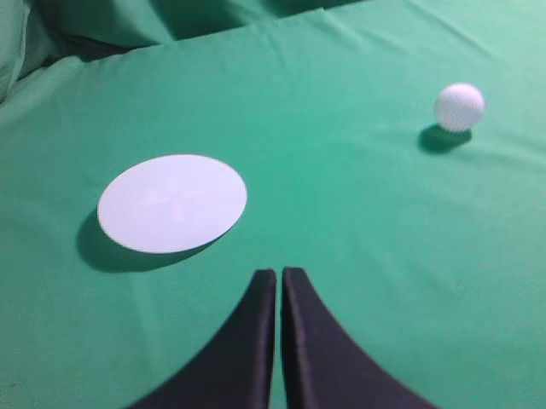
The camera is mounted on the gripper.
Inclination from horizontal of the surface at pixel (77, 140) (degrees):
0
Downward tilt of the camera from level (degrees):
41
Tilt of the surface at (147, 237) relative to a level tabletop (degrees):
7
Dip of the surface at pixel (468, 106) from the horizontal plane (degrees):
61
